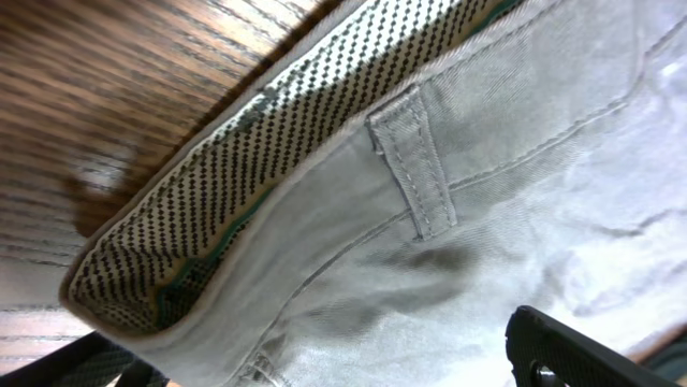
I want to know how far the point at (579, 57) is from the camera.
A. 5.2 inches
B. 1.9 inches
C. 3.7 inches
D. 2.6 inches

C. 3.7 inches

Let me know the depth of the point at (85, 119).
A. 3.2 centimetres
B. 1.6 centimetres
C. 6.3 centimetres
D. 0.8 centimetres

C. 6.3 centimetres

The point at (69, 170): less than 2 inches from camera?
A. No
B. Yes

A. No

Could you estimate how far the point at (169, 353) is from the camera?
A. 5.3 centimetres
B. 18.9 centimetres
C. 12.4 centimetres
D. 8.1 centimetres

D. 8.1 centimetres

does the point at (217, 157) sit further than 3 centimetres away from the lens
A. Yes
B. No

A. Yes

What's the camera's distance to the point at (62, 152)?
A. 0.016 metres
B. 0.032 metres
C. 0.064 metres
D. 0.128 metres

C. 0.064 metres

